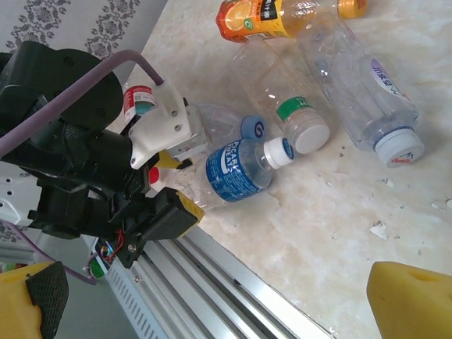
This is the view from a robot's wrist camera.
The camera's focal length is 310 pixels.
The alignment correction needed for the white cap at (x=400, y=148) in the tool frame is 14.3 centimeters to the right and 2.1 centimeters down.
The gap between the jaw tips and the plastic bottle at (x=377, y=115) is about 21.3 centimeters.
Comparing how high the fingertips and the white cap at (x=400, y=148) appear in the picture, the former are lower.
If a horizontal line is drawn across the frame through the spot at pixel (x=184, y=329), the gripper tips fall above it.
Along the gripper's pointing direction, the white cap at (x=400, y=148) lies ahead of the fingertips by 14.7 centimeters.
